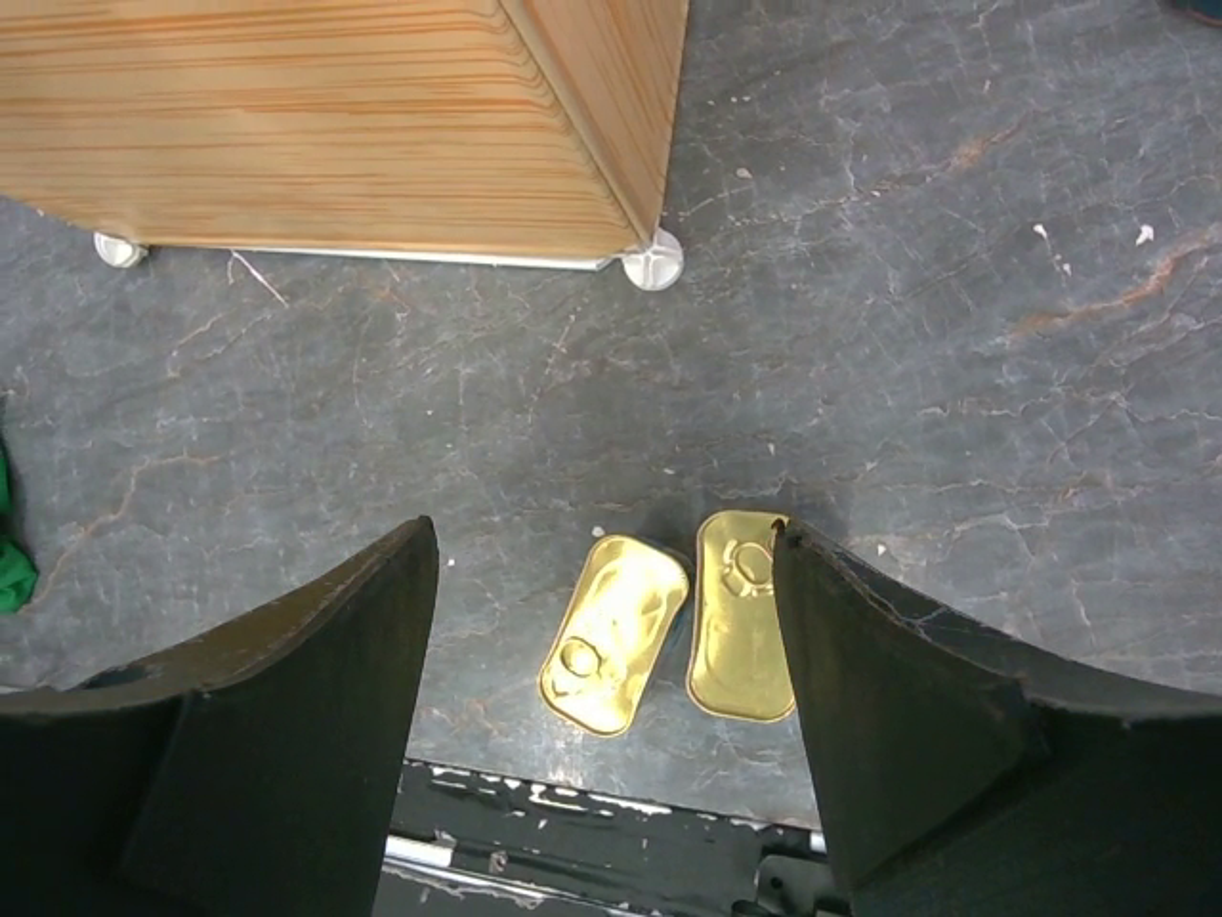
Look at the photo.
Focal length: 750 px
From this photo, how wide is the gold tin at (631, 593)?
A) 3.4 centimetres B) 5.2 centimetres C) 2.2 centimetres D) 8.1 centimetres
B
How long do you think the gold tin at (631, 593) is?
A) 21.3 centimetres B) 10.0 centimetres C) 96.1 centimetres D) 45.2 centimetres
B
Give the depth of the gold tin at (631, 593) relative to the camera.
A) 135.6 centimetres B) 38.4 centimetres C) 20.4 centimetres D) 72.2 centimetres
B
